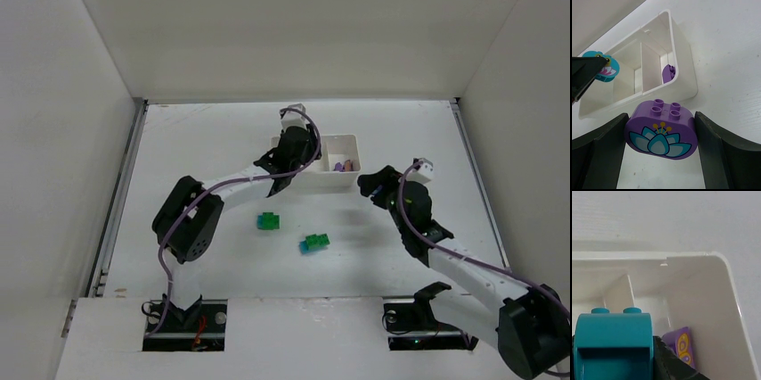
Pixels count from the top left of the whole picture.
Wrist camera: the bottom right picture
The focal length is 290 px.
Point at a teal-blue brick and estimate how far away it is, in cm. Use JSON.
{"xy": [614, 339], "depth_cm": 11.6}
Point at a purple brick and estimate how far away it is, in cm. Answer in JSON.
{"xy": [680, 347], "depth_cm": 28.6}
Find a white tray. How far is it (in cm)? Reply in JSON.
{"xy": [720, 265], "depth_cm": 26.1}
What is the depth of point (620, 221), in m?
0.336
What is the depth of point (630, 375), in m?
0.118
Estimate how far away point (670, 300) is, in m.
0.326
